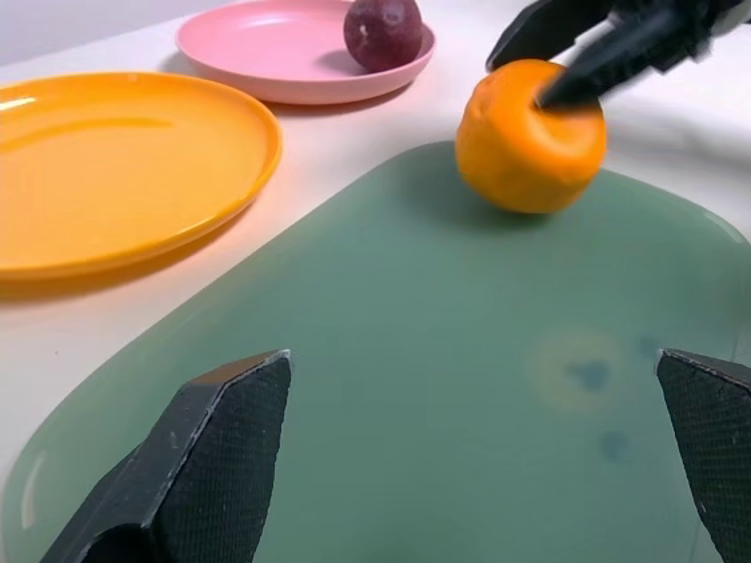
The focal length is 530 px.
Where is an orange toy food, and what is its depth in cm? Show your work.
Location: (528, 159)
Edge pixels: (476, 86), (582, 192)
Span in pixels = √((582 - 476)² + (192 - 86)²) = 150 px
Physical span ≈ 7.3 cm
Depth = focal length · physical span / span in pixels = 530 · 7.3 / 150 = 25.8 cm
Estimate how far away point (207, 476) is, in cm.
6.8
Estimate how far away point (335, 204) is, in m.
0.280
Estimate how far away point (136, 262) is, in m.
0.243
